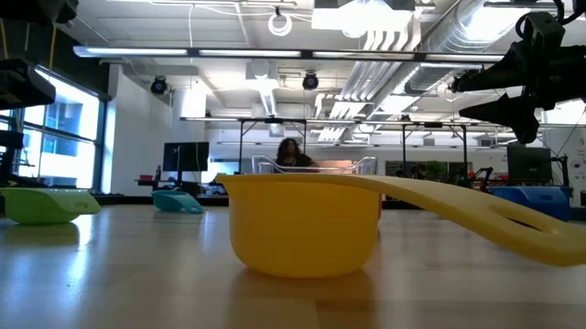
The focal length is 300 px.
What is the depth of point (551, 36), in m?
0.321
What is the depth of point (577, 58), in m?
0.364
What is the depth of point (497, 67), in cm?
39.3
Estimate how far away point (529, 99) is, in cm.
40.6
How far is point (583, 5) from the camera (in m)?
0.379
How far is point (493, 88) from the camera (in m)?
0.388
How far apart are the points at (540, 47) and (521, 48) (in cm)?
4.8
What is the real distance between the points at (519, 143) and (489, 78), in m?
0.127
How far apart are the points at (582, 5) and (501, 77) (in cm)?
14.0
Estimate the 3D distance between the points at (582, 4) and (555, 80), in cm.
11.6
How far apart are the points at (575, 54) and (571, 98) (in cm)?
5.4
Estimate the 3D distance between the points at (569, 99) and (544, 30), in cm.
11.2
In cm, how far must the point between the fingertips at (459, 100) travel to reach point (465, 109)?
2.4
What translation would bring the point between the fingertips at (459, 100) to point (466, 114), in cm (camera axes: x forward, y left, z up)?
0.7, -1.5, -1.9
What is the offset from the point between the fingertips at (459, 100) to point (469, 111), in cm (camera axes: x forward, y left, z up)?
0.8, -2.0, -1.5
